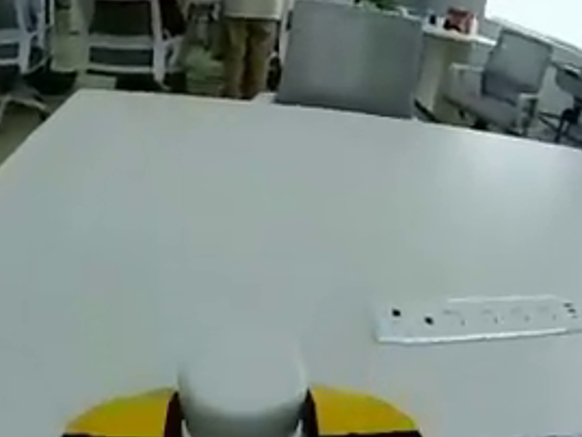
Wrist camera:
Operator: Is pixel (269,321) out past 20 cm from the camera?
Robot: Yes.
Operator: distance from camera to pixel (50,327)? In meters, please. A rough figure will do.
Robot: It's roughly 0.33 m from the lens.
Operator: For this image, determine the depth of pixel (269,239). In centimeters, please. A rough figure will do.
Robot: Roughly 49 cm from the viewpoint.
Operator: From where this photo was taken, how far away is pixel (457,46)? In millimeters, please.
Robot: I'd estimate 3106 mm.
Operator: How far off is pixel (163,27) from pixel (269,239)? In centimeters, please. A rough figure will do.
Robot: Roughly 209 cm.
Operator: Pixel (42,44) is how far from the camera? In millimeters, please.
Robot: It's about 2440 mm away.
